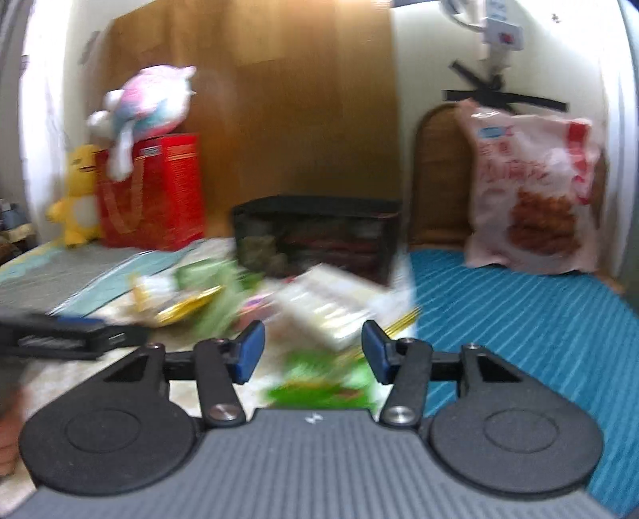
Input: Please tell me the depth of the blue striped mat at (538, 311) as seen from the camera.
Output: ~236mm.
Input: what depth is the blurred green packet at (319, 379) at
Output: ~175mm.
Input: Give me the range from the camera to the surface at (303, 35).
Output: ~342mm.
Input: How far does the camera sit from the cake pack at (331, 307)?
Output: ~197mm.
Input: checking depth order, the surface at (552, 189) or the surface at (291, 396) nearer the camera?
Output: The surface at (291, 396).
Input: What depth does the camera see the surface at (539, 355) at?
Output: ~186mm.
